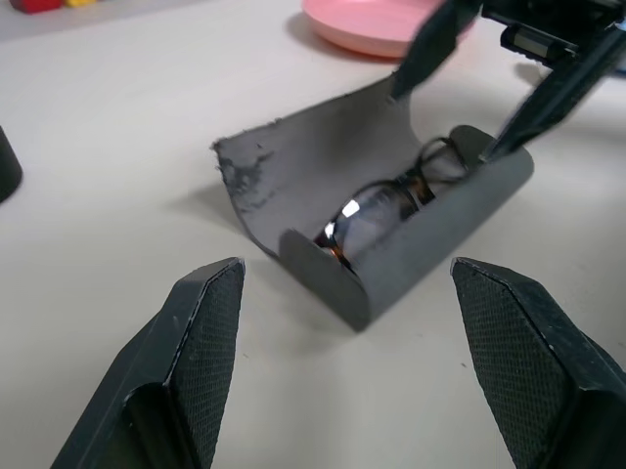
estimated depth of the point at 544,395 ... 64 millimetres
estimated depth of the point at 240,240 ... 199 millimetres
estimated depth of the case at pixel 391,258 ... 160 millimetres
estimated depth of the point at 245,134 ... 190 millimetres
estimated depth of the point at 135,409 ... 57 millimetres
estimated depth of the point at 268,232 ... 203 millimetres
